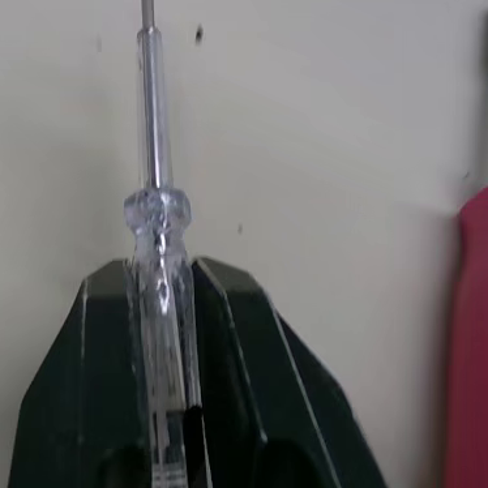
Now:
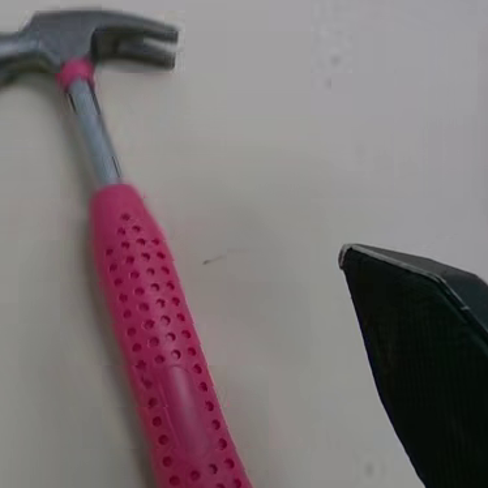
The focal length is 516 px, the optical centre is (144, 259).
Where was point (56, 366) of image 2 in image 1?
out of view
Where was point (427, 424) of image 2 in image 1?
on the gripper
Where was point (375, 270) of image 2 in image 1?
on the gripper
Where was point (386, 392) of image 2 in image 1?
on the gripper
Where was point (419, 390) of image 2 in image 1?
on the gripper
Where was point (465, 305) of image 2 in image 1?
on the gripper
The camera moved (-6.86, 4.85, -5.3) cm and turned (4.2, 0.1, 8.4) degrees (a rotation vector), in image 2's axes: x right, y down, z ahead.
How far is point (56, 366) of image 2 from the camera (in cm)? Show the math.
In image 1: out of view, so can't triangulate
Estimated depth ≈ 13.7 cm
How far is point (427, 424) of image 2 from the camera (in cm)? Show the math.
In image 1: it moves with the camera, so can't triangulate
Estimated depth ≈ 7.2 cm
